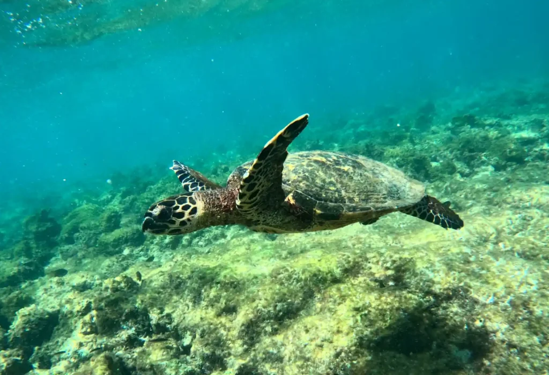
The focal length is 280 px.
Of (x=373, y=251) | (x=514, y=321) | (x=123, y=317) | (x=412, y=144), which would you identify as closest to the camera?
(x=514, y=321)

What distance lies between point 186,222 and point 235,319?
1.68m

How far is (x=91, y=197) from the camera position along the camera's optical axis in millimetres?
17812

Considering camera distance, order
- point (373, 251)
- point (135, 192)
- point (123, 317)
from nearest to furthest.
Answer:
1. point (373, 251)
2. point (123, 317)
3. point (135, 192)

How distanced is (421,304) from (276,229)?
5.89 feet

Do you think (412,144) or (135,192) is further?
(135,192)

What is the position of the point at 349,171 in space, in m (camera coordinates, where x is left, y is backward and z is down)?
(-1.01, -3.78, -0.21)

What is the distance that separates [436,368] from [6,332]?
300 inches

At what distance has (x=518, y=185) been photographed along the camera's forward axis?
655cm

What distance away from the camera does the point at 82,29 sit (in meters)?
21.1

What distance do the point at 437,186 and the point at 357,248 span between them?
5.15 m

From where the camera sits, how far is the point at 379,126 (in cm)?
2014

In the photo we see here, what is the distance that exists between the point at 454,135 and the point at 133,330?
14092 mm

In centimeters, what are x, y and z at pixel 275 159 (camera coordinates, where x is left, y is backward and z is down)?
(-1, -241, -24)

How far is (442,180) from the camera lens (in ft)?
27.4

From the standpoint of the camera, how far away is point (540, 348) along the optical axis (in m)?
2.48

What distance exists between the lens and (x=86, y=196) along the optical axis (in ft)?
61.7

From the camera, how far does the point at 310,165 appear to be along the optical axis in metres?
3.66

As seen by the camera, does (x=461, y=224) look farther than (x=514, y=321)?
Yes

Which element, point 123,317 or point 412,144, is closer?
point 123,317

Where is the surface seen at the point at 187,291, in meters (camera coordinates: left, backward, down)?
(1.36, -4.39, 1.64)

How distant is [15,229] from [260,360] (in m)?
19.8

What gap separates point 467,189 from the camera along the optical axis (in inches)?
284
